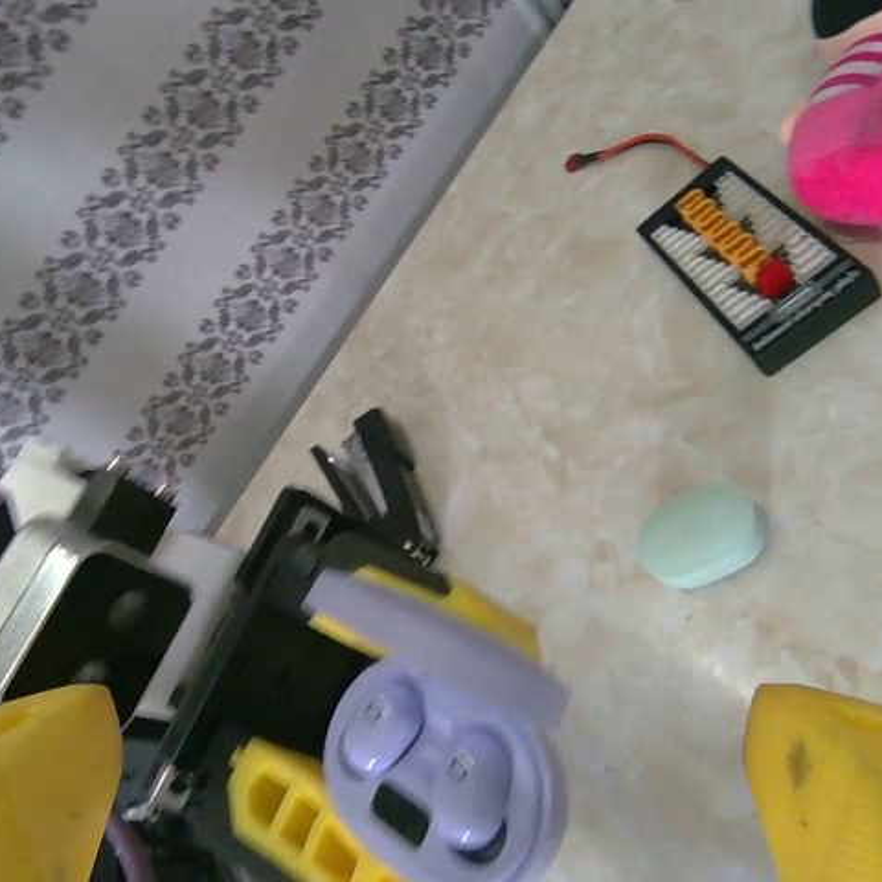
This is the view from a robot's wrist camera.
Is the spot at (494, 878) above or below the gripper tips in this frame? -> In the frame, the spot at (494, 878) is below the gripper tips.
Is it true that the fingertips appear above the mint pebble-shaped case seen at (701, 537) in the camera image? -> No.
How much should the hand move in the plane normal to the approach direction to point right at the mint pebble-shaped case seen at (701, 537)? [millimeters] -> Move the gripper 128mm to the right and 112mm down.
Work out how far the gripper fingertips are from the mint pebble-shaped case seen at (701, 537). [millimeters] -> 276mm from the fingertips.
